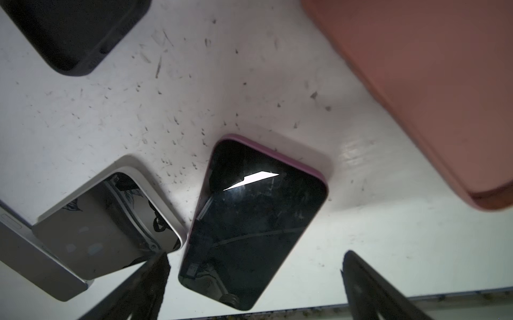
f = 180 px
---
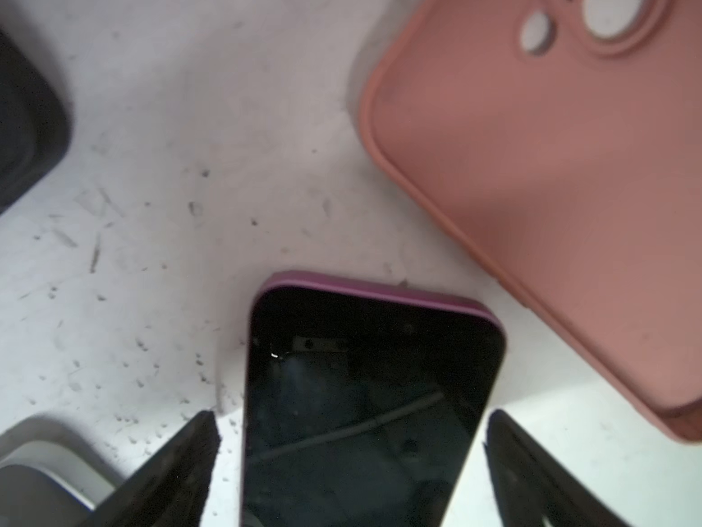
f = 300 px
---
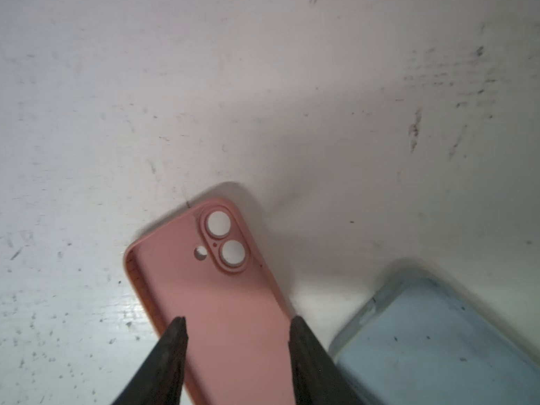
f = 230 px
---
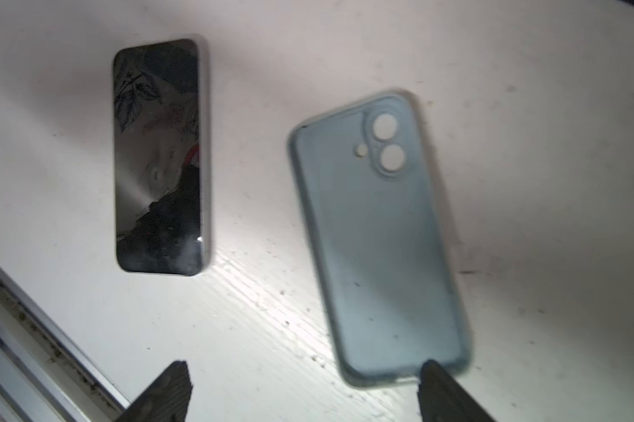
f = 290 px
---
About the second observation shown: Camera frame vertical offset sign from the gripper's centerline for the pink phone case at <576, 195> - up
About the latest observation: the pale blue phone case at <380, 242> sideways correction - right 0.05 m
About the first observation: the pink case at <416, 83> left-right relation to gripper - right
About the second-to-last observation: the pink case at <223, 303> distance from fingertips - 0.05 m
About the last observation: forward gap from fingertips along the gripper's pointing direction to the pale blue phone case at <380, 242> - 0.08 m
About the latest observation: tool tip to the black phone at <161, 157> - 0.17 m
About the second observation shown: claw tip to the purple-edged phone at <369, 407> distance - 0.01 m
